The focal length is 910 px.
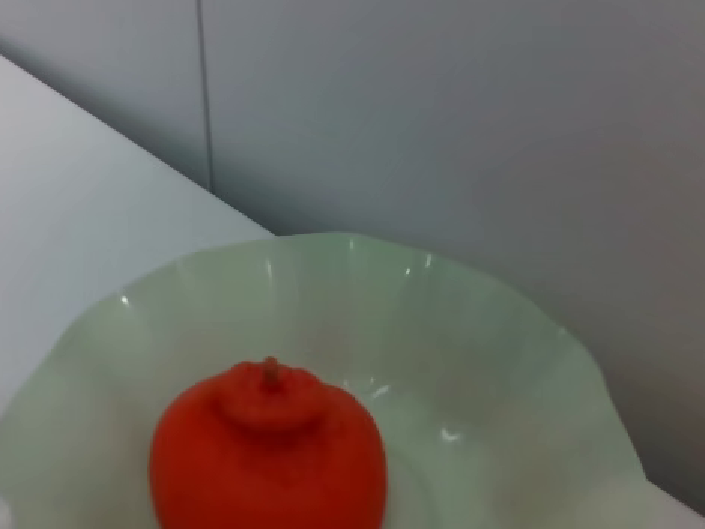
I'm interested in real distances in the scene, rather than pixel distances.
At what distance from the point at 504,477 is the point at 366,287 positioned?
0.098 meters

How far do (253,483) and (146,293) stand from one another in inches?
4.00

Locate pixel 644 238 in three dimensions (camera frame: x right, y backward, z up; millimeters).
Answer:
(115, -360, 10)

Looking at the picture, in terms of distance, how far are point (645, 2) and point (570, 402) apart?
143 millimetres

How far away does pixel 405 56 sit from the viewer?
0.401 m

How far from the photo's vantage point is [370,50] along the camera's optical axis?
1.357 feet

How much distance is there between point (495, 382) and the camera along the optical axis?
36.4cm

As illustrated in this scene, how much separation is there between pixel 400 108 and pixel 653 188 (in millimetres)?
123

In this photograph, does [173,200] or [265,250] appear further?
[173,200]

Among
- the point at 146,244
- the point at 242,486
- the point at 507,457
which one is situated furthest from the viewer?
the point at 146,244

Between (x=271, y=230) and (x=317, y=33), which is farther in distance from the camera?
(x=271, y=230)

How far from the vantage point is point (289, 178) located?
0.500 metres

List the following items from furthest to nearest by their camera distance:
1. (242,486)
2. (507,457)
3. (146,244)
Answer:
(146,244) > (507,457) > (242,486)

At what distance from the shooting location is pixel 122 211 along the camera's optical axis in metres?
0.501

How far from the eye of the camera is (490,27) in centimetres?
36.3

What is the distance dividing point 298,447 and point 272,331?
9.1 cm

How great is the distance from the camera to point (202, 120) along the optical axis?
1.744 ft

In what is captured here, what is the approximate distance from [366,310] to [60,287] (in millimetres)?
161

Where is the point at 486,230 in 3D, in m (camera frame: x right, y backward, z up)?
(0.061, -0.416, 0.015)

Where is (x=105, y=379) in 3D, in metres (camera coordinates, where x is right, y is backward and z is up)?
(-0.094, -0.347, -0.044)

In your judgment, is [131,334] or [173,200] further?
[173,200]

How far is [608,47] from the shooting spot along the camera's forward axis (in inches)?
13.10

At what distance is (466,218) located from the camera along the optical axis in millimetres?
421
